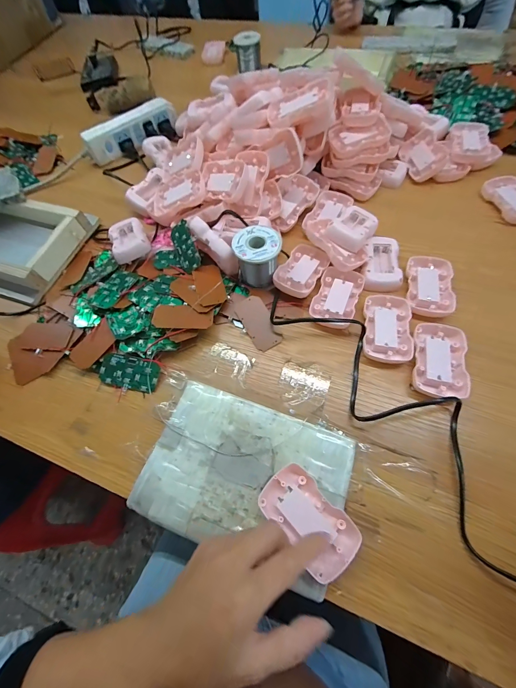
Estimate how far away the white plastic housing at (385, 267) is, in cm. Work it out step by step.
Edges: (382, 237), (382, 291)
True size ≈ 7.6 cm
Apparent size = 291 − 237 = 54 px
Focal length ≈ 280 px
Depth = focal length × true size / apparent size = 280 × 7.6 / 54 = 39.4 cm
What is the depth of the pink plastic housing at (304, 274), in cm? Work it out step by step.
Edges: (314, 246), (284, 293)
True size ≈ 7.7 cm
Apparent size = √((314 − 284)² + (293 − 246)²) = 56 px
Depth = focal length × true size / apparent size = 280 × 7.7 / 56 = 38.5 cm
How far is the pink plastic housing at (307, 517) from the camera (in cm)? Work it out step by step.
Edges: (272, 477), (348, 567)
True size ≈ 10.8 cm
Apparent size = √((348 − 272)² + (567 − 477)²) = 118 px
Depth = focal length × true size / apparent size = 280 × 10.8 / 118 = 25.6 cm
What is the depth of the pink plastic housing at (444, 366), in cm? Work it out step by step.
Edges: (439, 323), (439, 398)
True size ≈ 8.5 cm
Apparent size = 398 − 323 = 75 px
Depth = focal length × true size / apparent size = 280 × 8.5 / 75 = 31.7 cm
